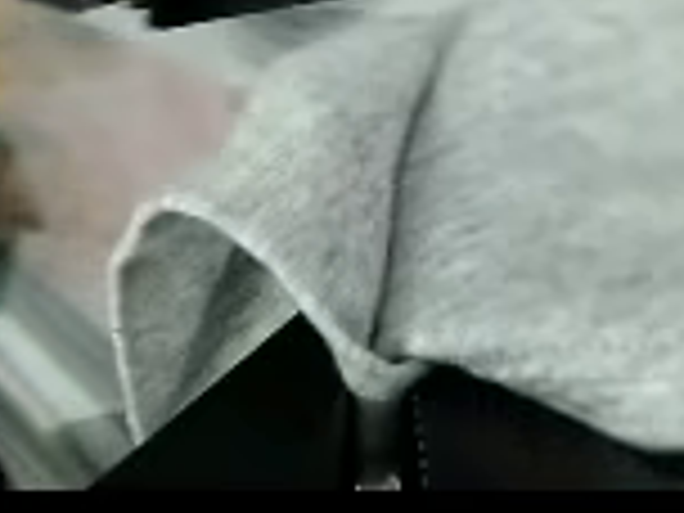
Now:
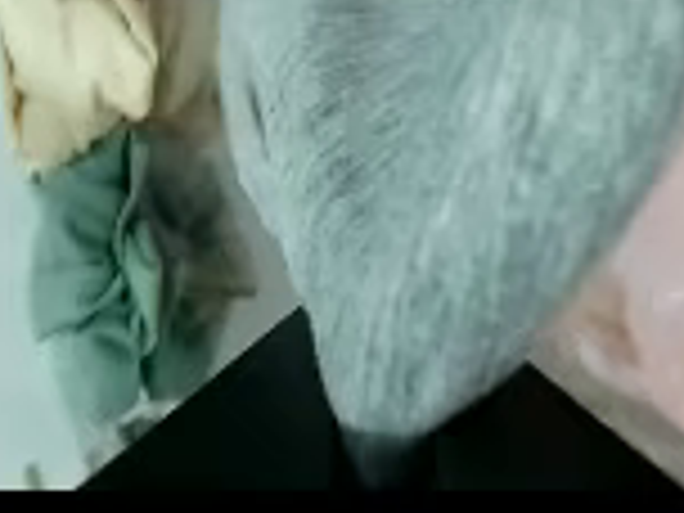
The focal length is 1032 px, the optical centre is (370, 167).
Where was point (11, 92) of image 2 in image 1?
out of view
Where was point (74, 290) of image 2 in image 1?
out of view
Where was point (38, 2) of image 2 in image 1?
out of view
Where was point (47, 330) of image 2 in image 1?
out of view
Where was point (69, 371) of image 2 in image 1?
out of view
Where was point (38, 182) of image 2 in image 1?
out of view
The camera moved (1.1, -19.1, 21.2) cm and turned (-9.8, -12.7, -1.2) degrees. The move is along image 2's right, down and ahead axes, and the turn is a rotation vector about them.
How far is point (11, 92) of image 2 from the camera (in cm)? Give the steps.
Match in image 1: out of view, so can't triangulate
Depth by eye ≈ 67.2 cm
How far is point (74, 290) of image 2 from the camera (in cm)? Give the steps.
Match in image 1: out of view, so can't triangulate
Depth by eye ≈ 65.8 cm
